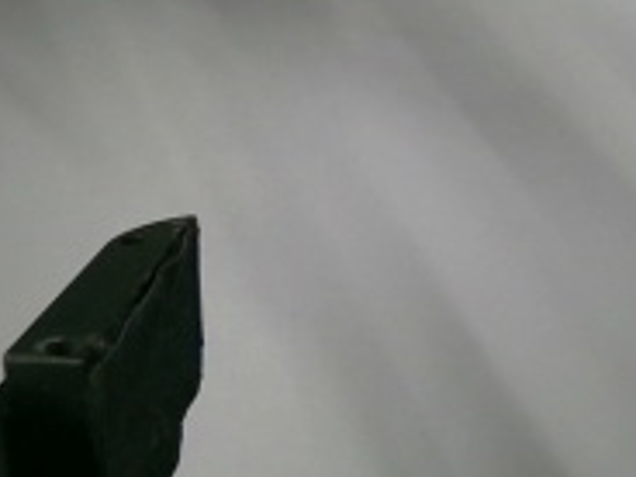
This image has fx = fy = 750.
Q1. How far is the spot at (527, 108) from where the picture was taken? Give it in millimetres.
A1. 221

Q2. distance the spot at (592, 60) and the spot at (43, 375)
Give it in millimetres.
A2. 203

Q3. Compared with the spot at (568, 212), is the spot at (43, 375) farther from the camera? Reply YES or NO.
A3. NO

Q4. The spot at (368, 136) and the spot at (568, 212): distance? Give it in millimetres.
A4. 64

Q5. For this image, determine the depth of the spot at (478, 243). Give it in millimetres.
A5. 202

Q6. distance from camera to the spot at (426, 395)? Give it in millimetres.
A6. 185

